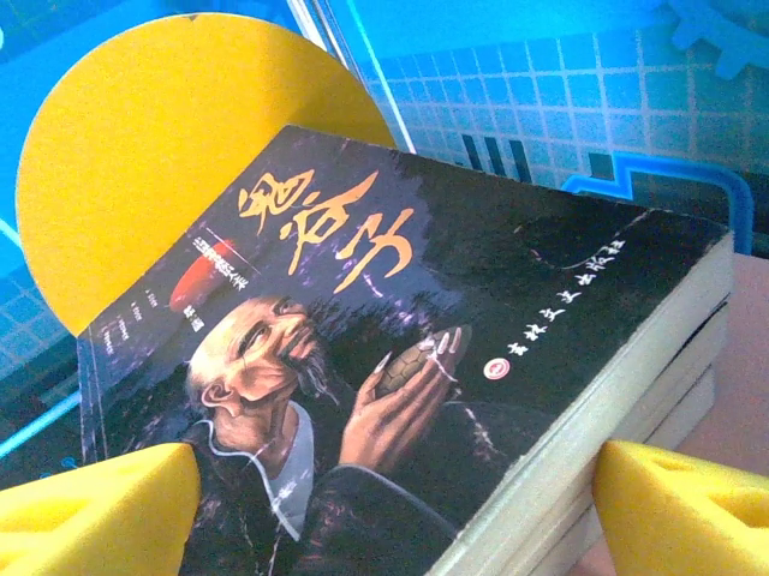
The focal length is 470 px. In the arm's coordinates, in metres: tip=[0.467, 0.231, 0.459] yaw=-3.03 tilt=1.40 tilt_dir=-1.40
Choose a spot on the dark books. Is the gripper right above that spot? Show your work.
Dark books: pixel (397, 361)
Spot straight below the gripper: (401, 478)
Error right in the picture ~ 0.000 m
Error up in the picture ~ 0.030 m
Picture right, in the arm's axes = (cos(yaw), sin(yaw)) = (cos(-3.03), sin(-3.03)) = (-0.994, -0.111)
Picture up, in the arm's axes = (-sin(yaw), cos(yaw)) = (0.111, -0.994)
Move = error right * picture right + error up * picture up = 0.000 * (-0.994, -0.111) + 0.030 * (0.111, -0.994) = (0.003, -0.030) m
New position = tip + move = (0.467, 0.231) + (0.003, -0.030) = (0.470, 0.201) m
Distance to move = sqrt(0.003**2 + (-0.030)**2) = 0.030 m
Lined up (within 0.02 m)? 0.030 >= 0.02, so no
